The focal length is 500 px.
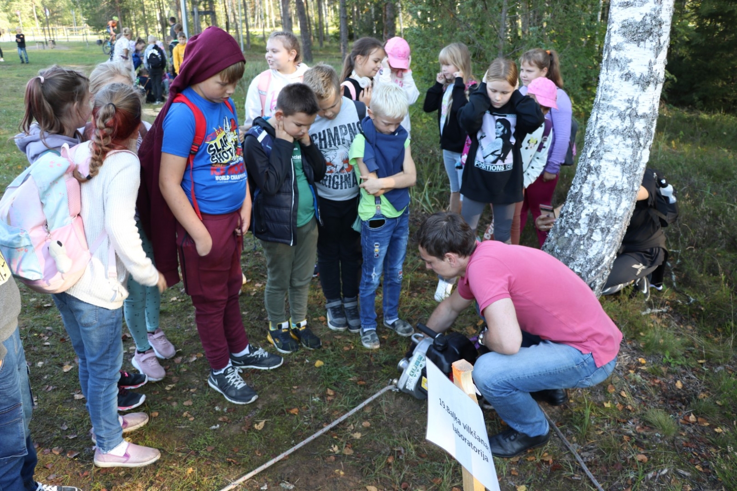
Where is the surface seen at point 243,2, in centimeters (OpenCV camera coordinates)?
(-796, -1551, 3219)

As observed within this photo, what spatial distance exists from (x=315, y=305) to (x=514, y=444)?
1.99 meters

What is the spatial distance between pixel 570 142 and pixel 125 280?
401 cm

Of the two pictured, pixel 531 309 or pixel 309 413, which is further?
pixel 309 413

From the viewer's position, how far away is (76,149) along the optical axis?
2.14 m

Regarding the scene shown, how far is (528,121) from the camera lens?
3.70m

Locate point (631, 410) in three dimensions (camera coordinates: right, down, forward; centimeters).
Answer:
(159, 100, 304)

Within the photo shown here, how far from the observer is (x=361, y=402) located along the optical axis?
3084 millimetres

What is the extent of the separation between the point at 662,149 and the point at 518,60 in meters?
2.71

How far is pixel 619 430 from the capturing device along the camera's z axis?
2.89 m

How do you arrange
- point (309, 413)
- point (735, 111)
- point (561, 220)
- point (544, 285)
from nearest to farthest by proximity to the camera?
point (544, 285)
point (309, 413)
point (561, 220)
point (735, 111)

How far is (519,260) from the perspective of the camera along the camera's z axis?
2.41 metres

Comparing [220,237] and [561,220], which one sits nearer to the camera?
[220,237]

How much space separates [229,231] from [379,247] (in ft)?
3.31

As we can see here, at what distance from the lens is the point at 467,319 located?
3918 millimetres

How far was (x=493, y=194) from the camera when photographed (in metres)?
3.92

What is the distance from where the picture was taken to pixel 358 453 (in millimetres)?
2719

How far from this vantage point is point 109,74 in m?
2.71

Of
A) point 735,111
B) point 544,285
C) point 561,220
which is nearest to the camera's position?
point 544,285

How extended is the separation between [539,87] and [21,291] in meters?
4.69

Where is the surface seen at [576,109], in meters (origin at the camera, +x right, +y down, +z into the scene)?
(3.36, -2.20, 8.11)

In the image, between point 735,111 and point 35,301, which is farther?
point 735,111

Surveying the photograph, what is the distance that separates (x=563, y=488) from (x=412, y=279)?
7.29ft
